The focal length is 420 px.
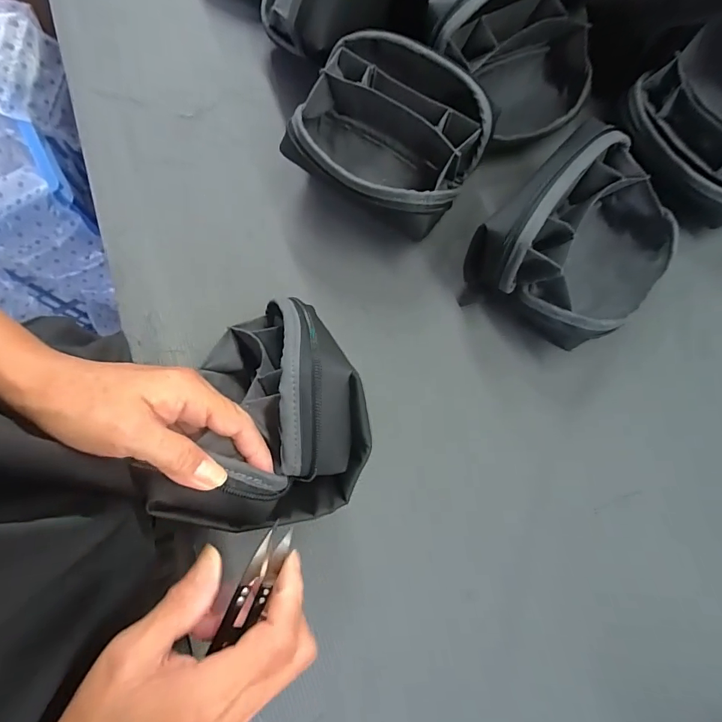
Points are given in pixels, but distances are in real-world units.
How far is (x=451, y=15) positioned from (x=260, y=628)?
0.486 meters

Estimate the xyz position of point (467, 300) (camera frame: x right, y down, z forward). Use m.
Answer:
(0.106, -0.061, 0.419)

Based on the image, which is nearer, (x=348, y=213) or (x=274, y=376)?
(x=274, y=376)

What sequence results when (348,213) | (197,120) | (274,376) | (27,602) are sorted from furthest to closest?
(197,120)
(348,213)
(274,376)
(27,602)

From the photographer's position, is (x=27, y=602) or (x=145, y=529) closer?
(x=27, y=602)

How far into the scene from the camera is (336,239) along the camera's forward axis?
43.4 centimetres

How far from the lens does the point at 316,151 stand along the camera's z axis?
0.351 m

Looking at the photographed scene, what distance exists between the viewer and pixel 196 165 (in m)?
0.477

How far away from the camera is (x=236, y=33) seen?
1.773ft

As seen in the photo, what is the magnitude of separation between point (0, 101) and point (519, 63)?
3.404 ft

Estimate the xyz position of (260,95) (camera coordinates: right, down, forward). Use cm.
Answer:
(-11.5, -30.4, 47.7)

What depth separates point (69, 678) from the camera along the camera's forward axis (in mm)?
196

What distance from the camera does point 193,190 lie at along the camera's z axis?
475mm

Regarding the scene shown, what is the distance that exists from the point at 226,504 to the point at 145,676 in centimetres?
7.9

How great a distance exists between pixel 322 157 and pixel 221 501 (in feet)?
0.916

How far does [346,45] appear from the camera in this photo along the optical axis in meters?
0.380

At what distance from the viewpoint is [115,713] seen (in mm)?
171

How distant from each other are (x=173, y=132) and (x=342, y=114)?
0.219 m

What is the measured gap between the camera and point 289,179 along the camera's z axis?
1.471 ft

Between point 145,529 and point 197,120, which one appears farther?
point 197,120

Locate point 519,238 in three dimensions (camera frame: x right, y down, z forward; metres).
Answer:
(0.123, -0.095, 0.323)

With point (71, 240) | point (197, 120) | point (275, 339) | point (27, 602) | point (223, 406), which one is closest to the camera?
point (27, 602)

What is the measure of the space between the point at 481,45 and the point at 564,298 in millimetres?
261
